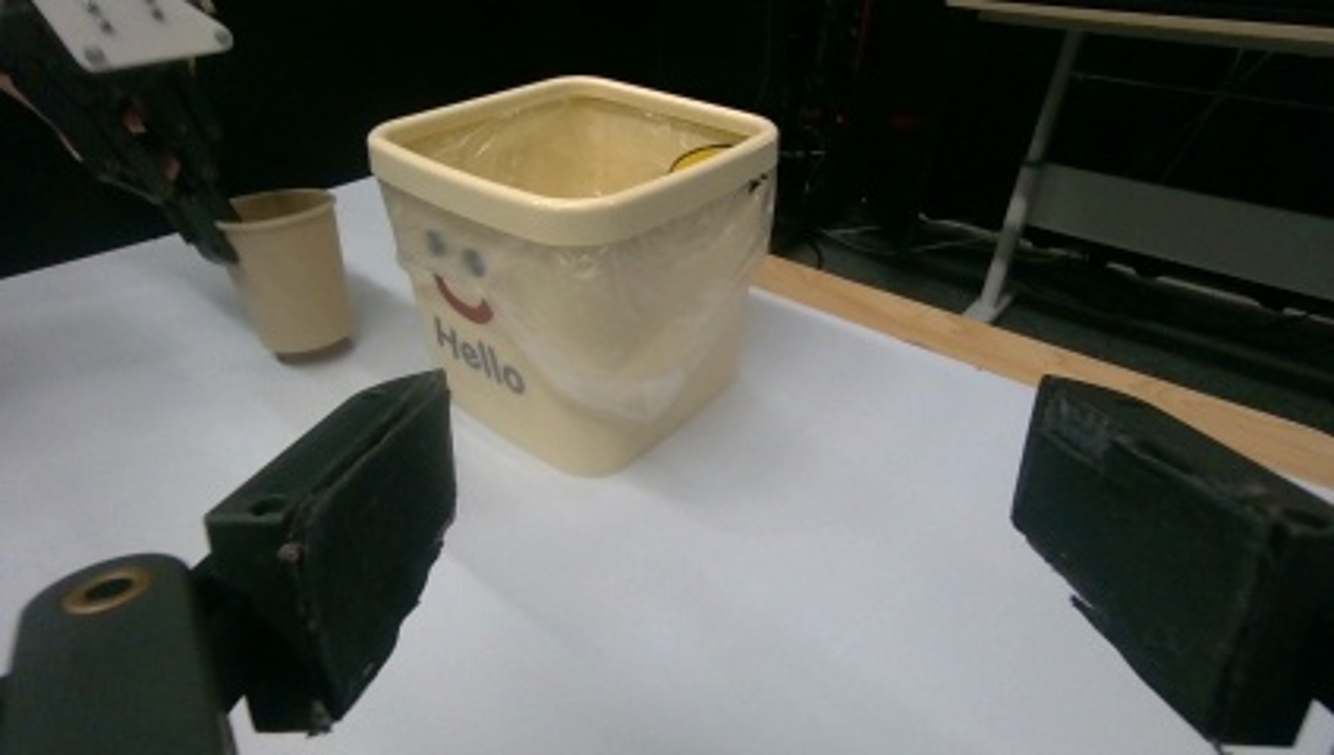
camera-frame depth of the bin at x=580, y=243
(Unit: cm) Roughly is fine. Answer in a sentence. The camera is separated from the bin at x=580, y=243 by 26 centimetres.
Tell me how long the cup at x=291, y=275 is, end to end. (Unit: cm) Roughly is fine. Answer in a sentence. End to end, the cup at x=291, y=275 spans about 10 centimetres.
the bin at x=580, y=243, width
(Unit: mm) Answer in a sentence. The estimated width of the bin at x=580, y=243 is 186 millimetres.
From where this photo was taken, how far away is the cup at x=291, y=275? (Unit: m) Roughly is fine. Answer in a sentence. The distance from the camera to the cup at x=291, y=275 is 0.38 metres.
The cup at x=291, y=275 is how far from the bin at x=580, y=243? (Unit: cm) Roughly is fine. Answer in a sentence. From the bin at x=580, y=243 to the cup at x=291, y=275 it is 22 centimetres.
